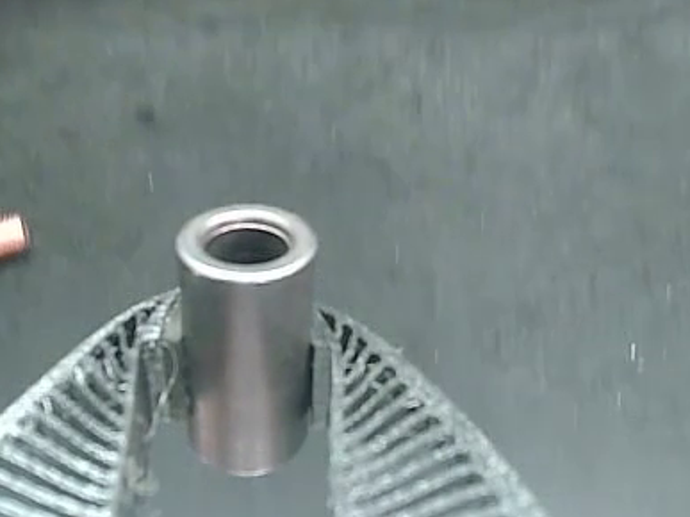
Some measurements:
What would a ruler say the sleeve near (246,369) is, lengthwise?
The longest side of the sleeve near (246,369) is approximately 0.041 m.
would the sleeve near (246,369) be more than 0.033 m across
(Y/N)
N
